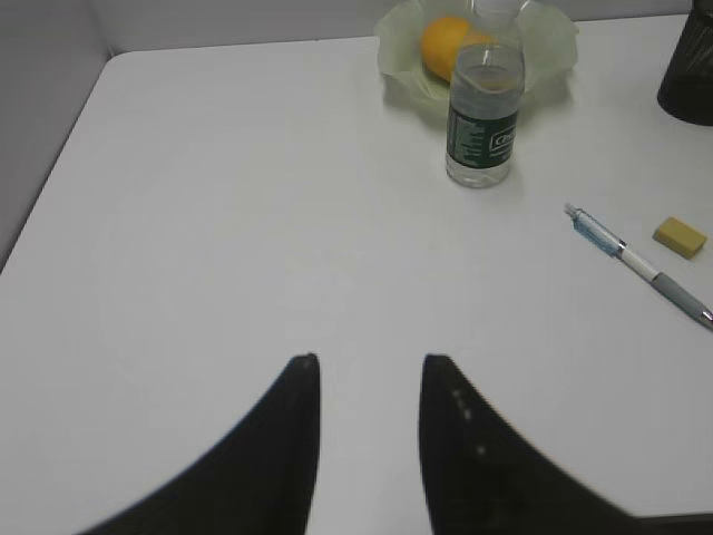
- More than 1 centimeter wide: is that true of the eraser?
(1) Yes (2) No
- (1) Yes
